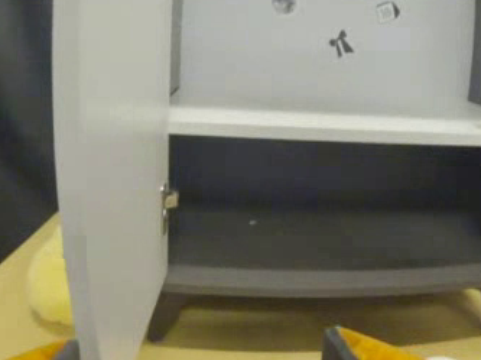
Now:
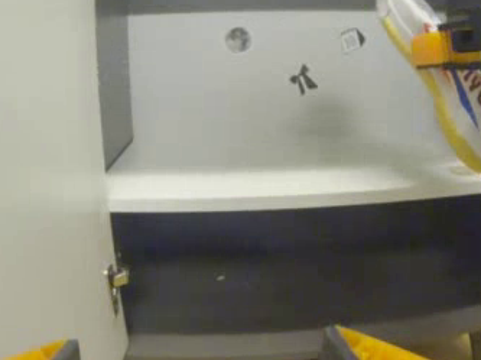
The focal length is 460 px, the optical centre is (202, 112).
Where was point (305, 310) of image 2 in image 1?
[329, 253]
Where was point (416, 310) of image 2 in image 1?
[432, 261]
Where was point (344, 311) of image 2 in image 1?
[364, 256]
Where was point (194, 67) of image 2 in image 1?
[241, 24]
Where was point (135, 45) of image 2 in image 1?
[188, 0]
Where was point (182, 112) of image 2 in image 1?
[227, 66]
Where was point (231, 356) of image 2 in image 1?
[264, 286]
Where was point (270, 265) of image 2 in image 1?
[299, 214]
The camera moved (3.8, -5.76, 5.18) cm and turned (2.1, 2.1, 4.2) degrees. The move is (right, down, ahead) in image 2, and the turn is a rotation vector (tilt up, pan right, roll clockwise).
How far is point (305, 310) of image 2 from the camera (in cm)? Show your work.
In image 1: (329, 253)
Lens distortion: too large to triangulate
Depth by eye ~ 50.6 cm
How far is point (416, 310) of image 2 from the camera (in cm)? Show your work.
In image 1: (432, 261)
Lens distortion: too large to triangulate
Depth by eye ~ 46.8 cm
